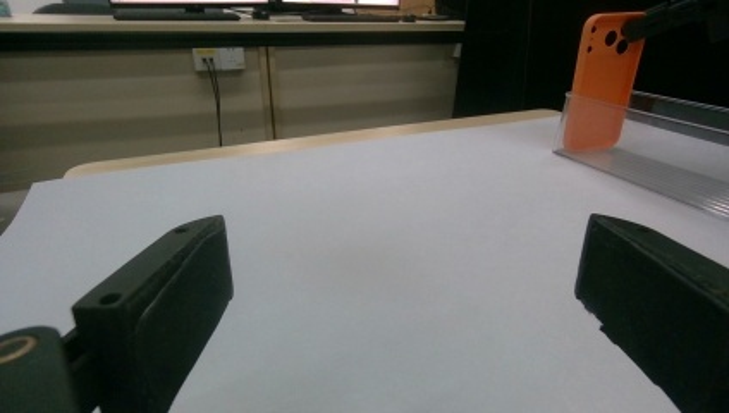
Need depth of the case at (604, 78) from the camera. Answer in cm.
43.2 cm

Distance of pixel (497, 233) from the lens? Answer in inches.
11.9 in

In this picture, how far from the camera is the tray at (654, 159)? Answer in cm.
37.1 cm

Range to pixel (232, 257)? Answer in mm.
266 mm

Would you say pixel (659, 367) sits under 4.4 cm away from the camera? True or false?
false

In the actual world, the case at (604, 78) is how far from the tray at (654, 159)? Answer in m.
0.120 m

